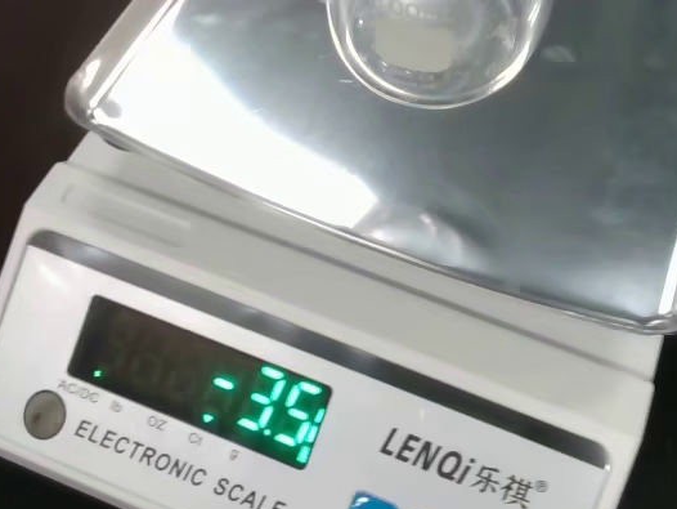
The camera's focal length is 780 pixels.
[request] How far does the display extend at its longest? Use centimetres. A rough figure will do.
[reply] 8 centimeters
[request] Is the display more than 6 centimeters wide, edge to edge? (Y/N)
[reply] N
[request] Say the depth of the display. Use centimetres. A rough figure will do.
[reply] 23 centimeters
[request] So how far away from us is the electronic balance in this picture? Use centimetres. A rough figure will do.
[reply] 23 centimeters
